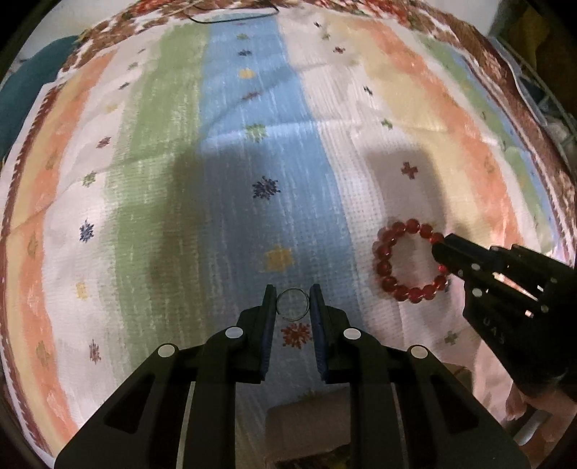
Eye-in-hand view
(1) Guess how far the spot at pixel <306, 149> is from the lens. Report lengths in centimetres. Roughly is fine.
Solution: I'd estimate 19 cm.
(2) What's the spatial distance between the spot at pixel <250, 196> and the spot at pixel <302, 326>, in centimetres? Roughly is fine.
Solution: It comes to 11 cm.
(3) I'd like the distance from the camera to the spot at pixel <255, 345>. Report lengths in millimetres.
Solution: Its depth is about 75 mm.
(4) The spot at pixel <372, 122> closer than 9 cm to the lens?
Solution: no
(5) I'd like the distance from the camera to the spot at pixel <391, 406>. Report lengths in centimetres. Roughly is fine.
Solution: 4 cm or so.
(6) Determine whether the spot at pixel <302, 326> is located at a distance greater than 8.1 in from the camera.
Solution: no
